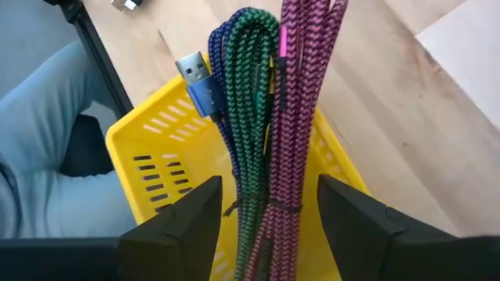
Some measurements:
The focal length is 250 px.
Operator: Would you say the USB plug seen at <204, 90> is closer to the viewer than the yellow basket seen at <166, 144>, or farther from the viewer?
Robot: Closer.
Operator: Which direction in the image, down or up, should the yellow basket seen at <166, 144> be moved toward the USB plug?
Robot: Up.
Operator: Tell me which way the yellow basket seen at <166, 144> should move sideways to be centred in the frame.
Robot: Right.
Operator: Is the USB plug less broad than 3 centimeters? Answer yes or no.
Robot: Yes.
